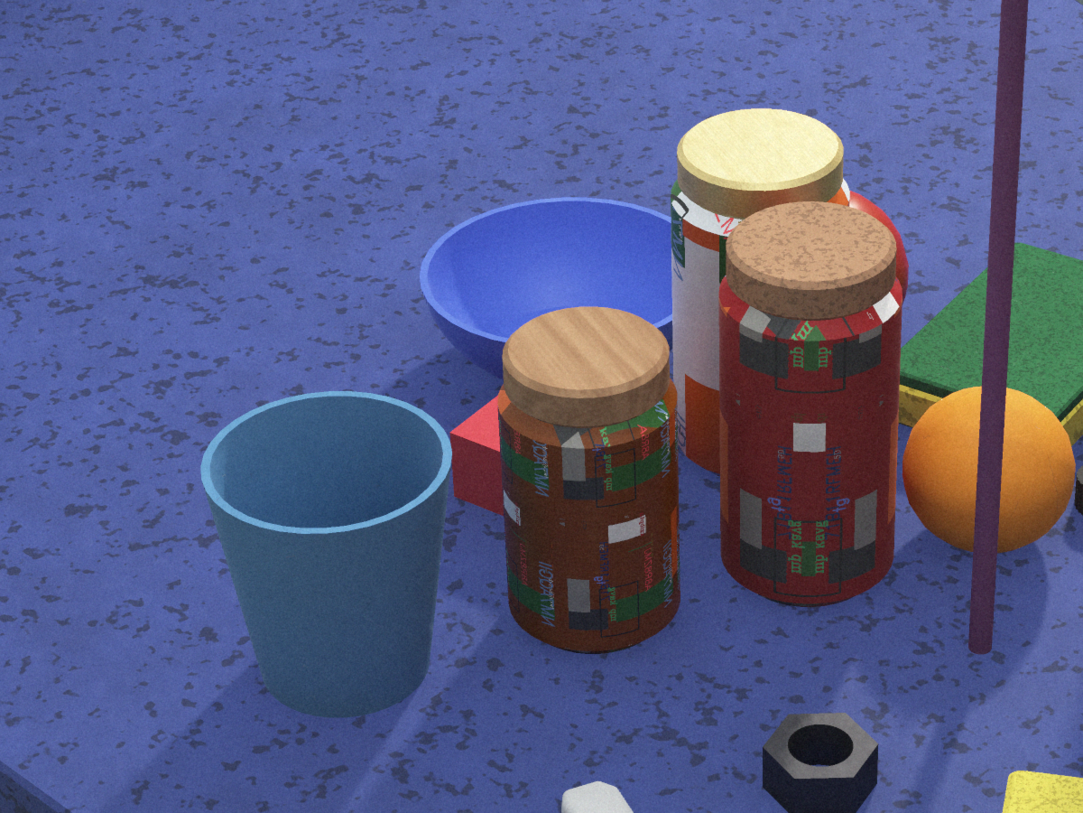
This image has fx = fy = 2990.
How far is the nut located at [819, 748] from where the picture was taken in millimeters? around 971 mm
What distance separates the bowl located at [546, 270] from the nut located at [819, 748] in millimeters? around 308 mm
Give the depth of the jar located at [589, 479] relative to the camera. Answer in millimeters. around 981 mm
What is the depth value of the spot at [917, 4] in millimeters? around 1439 mm
